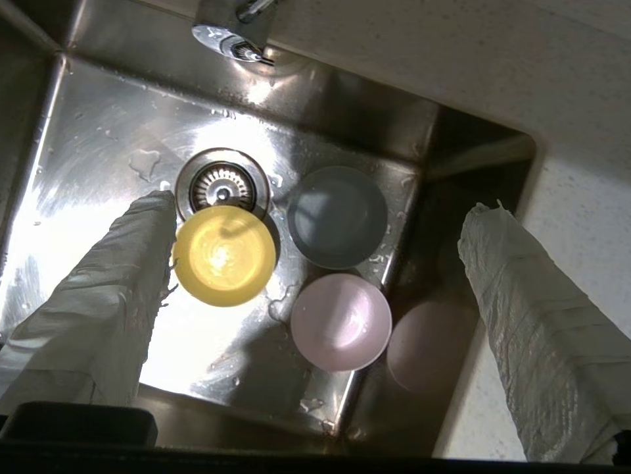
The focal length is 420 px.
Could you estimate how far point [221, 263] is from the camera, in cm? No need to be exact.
49
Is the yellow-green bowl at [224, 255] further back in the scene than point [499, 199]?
yes
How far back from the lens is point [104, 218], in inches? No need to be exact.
20
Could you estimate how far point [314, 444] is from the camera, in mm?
551
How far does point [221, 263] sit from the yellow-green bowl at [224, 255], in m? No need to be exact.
0.01
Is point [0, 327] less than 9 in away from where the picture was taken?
no
